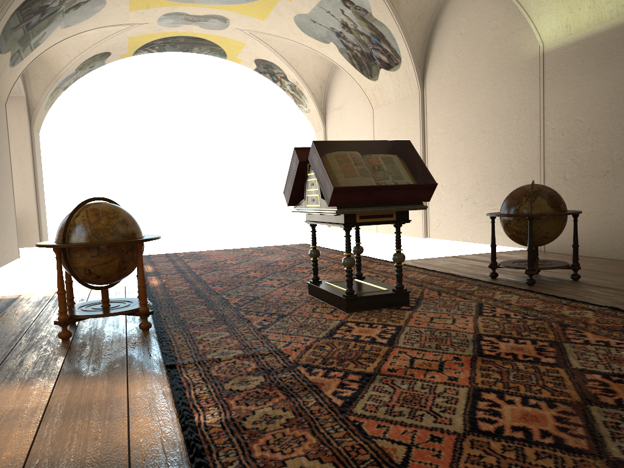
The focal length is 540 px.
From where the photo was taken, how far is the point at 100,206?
5.69 m

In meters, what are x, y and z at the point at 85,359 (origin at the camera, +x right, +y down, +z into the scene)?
(-2.00, 1.01, 4.77)

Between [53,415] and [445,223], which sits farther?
[445,223]

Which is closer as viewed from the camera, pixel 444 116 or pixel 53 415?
pixel 53 415

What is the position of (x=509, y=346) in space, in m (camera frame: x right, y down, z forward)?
(1.64, 0.85, 4.51)

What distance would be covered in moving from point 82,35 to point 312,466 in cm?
1857

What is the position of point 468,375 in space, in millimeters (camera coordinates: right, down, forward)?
(1121, 930, 3859)

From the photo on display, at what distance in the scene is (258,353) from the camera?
15.1 ft

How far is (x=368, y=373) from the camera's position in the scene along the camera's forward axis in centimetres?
397

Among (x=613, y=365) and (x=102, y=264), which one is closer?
(x=613, y=365)

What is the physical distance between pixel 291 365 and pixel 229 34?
1790 cm

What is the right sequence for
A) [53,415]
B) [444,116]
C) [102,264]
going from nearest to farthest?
[53,415]
[102,264]
[444,116]

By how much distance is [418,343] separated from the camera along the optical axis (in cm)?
471

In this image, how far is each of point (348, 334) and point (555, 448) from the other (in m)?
2.58

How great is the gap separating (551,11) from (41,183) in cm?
1781

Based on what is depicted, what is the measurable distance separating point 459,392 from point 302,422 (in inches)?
42.5

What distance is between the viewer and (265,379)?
13.0 feet

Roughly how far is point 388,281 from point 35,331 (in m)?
4.72

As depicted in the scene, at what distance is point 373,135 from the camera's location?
1840 centimetres

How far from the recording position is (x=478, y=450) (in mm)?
2739

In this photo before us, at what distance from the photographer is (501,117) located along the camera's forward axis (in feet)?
40.6

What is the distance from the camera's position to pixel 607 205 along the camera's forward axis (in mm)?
9716

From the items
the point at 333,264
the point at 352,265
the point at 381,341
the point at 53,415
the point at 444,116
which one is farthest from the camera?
the point at 444,116
